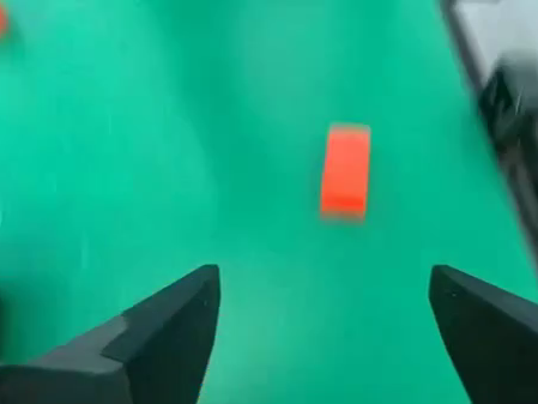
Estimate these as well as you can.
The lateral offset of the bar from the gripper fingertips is 30mm to the right.
